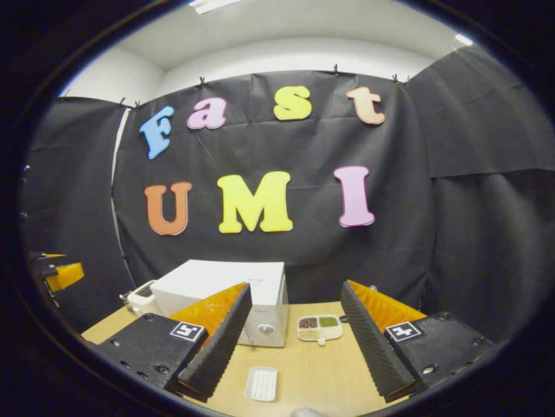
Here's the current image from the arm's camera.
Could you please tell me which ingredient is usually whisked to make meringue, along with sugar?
Egg whites

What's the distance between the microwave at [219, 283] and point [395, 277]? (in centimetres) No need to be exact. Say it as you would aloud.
Eighty-five centimetres.

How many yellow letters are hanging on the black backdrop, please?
There are two yellow letters.

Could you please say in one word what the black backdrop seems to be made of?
Fabric

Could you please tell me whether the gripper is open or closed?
The gripper is open.

